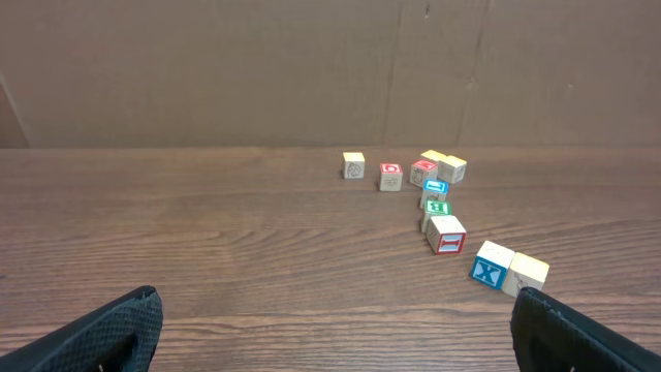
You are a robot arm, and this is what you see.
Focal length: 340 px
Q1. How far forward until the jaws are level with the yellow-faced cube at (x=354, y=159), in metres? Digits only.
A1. 0.390

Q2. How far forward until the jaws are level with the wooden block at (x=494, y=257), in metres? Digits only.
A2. 0.188

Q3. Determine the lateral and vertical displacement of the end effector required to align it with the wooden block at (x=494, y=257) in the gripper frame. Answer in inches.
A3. right by 6.1, down by 5.1

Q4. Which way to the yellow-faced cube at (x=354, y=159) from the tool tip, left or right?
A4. right

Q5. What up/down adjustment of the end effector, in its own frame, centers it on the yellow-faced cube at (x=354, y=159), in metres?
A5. down by 0.109

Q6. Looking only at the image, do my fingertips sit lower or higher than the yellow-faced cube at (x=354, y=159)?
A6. lower

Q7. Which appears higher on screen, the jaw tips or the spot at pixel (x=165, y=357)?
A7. the jaw tips

